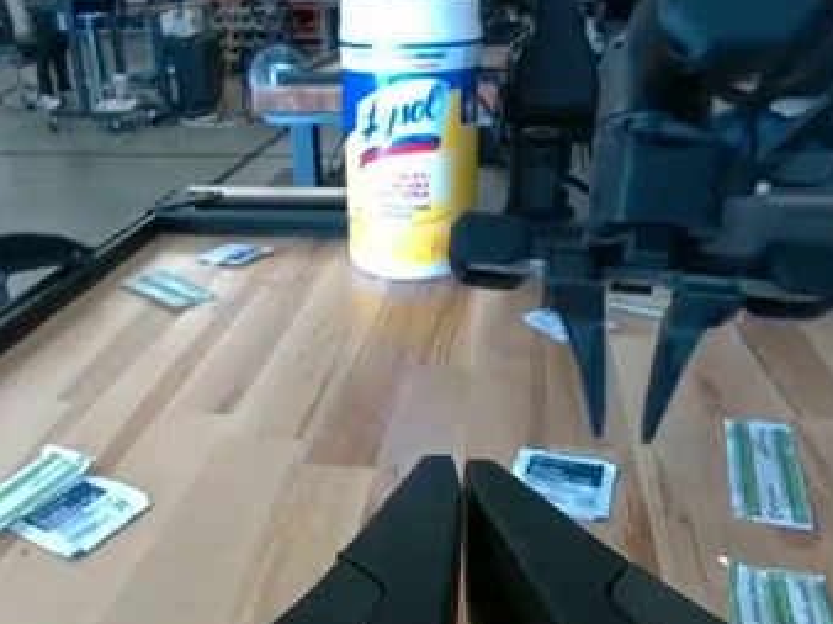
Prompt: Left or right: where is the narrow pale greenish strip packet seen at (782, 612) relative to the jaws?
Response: right

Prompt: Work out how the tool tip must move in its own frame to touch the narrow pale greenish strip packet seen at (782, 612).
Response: right: 5.5 in, down: 5.6 in, forward: 6.5 in

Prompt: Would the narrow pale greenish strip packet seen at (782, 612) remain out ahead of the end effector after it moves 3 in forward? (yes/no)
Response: yes

